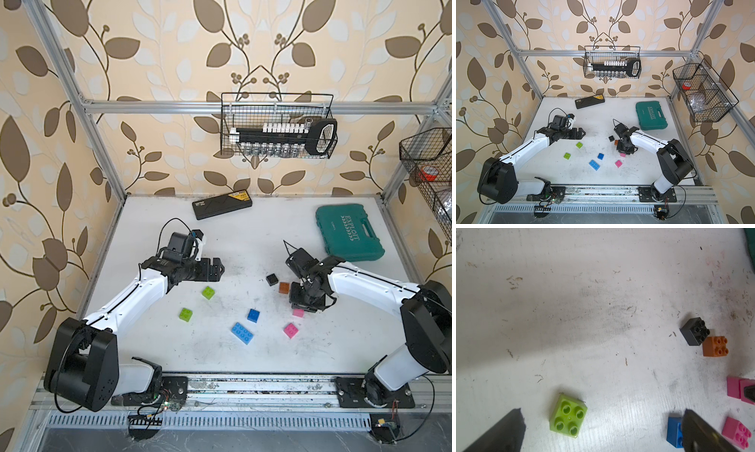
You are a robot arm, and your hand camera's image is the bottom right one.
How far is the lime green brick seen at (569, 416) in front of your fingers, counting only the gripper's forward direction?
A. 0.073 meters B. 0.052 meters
B

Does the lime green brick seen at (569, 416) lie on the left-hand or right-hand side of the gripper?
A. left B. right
A

